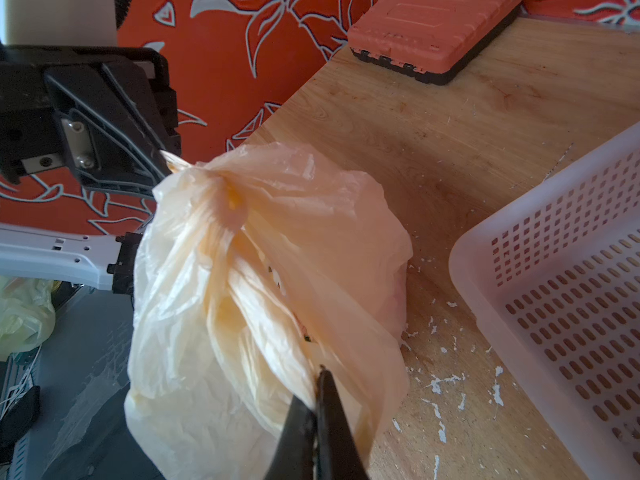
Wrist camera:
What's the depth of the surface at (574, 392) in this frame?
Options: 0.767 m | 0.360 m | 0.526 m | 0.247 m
0.247 m
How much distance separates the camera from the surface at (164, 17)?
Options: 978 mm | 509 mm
509 mm
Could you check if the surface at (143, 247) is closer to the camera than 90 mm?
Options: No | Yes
No
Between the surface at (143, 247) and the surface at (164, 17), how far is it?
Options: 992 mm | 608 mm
608 mm
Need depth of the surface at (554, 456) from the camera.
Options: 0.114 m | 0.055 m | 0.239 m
0.239 m
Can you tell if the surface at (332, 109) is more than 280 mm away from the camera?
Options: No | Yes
Yes
